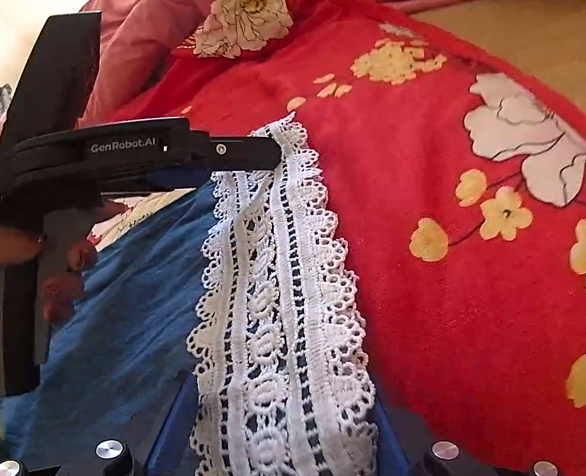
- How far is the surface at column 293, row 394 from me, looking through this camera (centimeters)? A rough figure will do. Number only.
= 10
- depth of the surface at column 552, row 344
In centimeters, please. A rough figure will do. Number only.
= 9
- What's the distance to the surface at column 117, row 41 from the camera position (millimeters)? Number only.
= 494
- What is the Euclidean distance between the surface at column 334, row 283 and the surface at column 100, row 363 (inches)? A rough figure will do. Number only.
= 6
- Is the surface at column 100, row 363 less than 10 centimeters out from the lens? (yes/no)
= No
